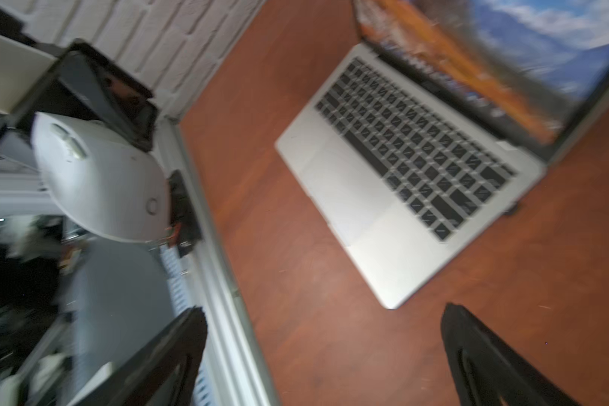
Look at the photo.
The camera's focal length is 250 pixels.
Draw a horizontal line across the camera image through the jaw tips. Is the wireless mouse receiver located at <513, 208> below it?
No.
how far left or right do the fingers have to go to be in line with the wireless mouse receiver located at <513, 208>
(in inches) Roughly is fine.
8 in to the right.
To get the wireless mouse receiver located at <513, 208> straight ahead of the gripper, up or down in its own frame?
Move down.
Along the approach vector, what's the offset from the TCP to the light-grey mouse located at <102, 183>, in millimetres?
Roughly 87 mm ahead of the tips.
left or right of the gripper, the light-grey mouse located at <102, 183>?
Easy: left.
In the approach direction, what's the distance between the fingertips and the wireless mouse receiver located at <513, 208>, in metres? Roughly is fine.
Roughly 0.16 m ahead of the tips.
